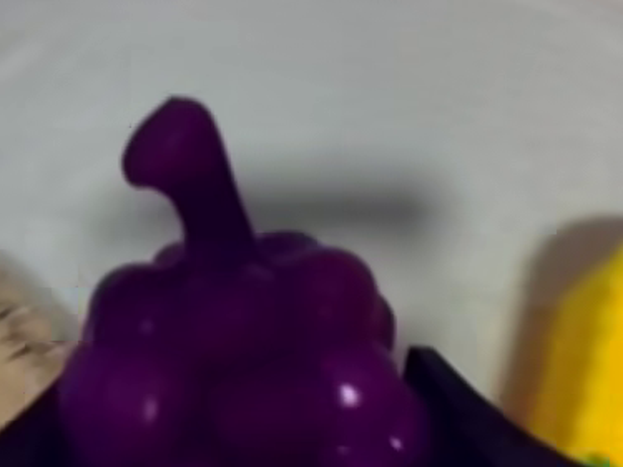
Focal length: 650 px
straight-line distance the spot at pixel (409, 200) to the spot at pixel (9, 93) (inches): 10
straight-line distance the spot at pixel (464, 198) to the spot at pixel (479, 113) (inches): 2
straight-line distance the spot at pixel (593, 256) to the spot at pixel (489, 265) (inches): 3
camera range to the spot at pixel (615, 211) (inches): 14
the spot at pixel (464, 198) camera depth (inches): 14
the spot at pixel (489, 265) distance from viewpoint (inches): 14
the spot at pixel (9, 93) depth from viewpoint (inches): 14
